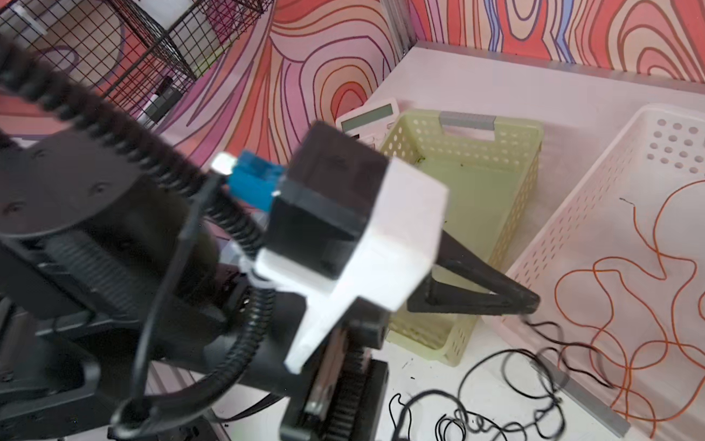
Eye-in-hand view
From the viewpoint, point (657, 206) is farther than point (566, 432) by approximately 2.6 inches.
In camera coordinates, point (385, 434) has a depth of 15.4 inches.
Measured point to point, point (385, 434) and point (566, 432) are 7.4 inches apart.
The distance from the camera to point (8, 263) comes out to 5.4 inches.
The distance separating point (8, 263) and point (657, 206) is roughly 20.9 inches.
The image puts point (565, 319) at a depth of 14.5 inches.
